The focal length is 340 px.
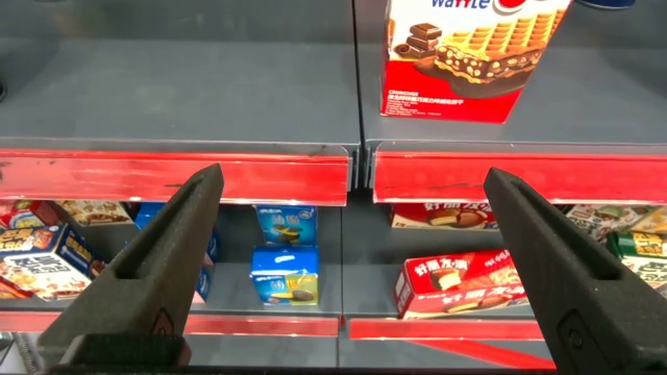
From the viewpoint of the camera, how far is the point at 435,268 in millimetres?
505

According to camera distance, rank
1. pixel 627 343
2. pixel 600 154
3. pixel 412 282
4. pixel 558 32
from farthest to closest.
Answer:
pixel 412 282 → pixel 558 32 → pixel 600 154 → pixel 627 343

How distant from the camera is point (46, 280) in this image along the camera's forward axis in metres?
0.52

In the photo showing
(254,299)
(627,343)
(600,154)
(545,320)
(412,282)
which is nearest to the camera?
(627,343)

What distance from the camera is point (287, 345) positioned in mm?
592

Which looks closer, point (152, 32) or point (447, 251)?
point (152, 32)

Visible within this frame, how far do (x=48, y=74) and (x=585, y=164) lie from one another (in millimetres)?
454

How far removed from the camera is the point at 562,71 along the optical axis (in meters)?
0.30

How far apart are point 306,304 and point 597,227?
47.1 cm

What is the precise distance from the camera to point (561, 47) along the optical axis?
1.056ft

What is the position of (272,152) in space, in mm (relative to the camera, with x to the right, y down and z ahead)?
(-45, -26, 257)

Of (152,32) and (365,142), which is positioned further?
(152,32)

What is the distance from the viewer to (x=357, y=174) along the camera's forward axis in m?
0.26

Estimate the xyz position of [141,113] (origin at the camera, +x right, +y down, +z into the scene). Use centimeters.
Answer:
(-15.5, -6.0, 27.5)

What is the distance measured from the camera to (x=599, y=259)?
0.268 ft

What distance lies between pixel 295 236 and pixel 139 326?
54.3cm

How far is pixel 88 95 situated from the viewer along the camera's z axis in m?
0.29

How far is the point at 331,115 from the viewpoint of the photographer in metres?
0.27

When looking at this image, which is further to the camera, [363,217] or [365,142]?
[363,217]

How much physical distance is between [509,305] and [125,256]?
62.0cm

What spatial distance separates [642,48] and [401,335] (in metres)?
0.50

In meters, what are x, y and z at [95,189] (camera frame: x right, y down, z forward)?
(-0.185, 0.002, 0.263)

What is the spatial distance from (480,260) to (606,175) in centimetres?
28.3
